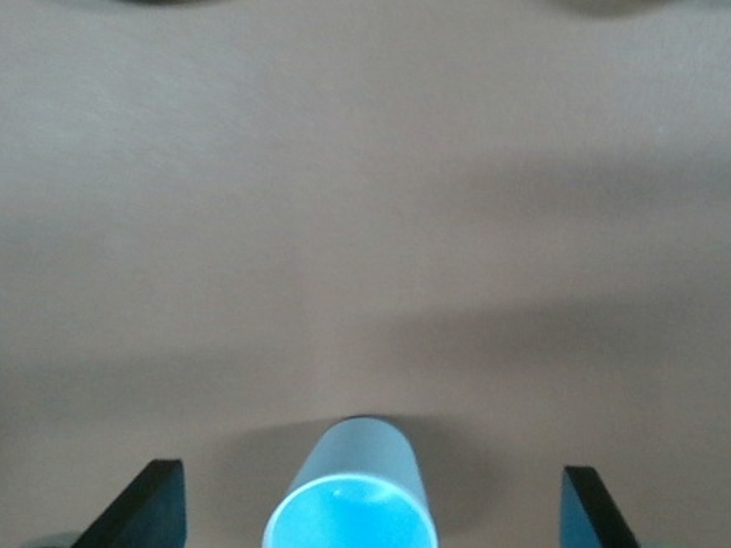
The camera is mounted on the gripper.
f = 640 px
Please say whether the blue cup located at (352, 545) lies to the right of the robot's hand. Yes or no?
no
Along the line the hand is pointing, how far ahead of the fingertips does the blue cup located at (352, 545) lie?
16.2 cm or so.
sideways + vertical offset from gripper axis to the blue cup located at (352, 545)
Move the gripper 2.3 cm left and 10.4 cm down.
